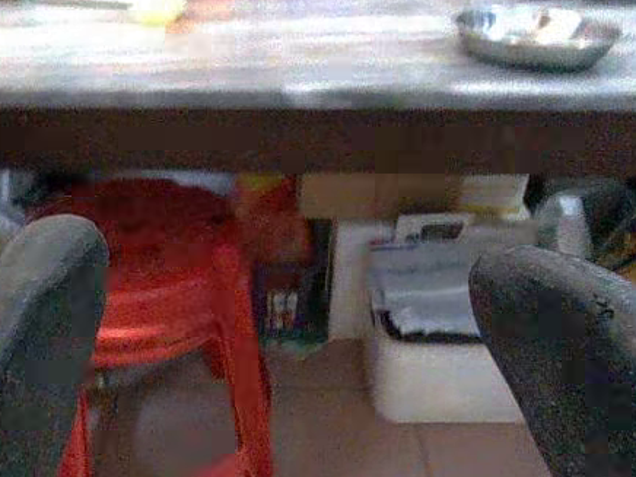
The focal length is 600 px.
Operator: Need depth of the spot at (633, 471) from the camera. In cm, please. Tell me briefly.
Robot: Close to 7.2 centimetres.
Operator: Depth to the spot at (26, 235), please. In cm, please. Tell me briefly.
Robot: I'd say 8.7 centimetres.
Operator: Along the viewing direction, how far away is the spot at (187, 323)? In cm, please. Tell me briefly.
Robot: The camera is 73.4 centimetres from the spot at (187, 323).
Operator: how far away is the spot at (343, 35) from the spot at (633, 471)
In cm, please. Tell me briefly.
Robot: I get 64.1 centimetres.
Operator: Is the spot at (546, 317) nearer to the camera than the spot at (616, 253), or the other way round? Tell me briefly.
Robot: The spot at (546, 317), I think.
